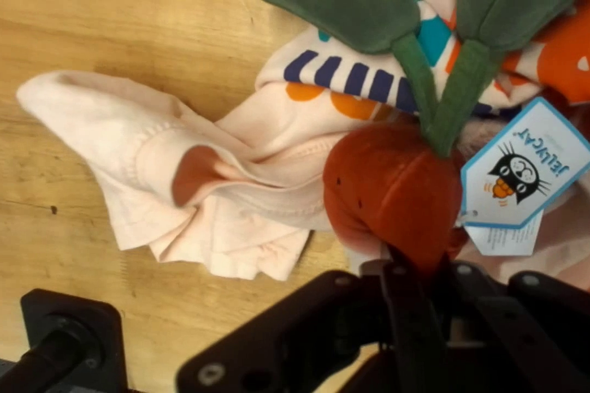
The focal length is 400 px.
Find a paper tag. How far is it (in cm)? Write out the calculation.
Position in the image: (532, 161)
Opposite edges: (465, 225), (571, 125)
Apparent span = √((571 − 465)² + (225 − 125)²) = 146 px
True span ≈ 5.3 cm
Distance from the camera = focal length × true span / apparent span = 400 × 5.3 / 146 = 14.5 cm
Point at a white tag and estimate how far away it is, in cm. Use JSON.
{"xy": [498, 242], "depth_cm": 16.6}
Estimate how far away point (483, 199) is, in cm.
15.9
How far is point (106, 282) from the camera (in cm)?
28.8
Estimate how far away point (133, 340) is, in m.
0.304
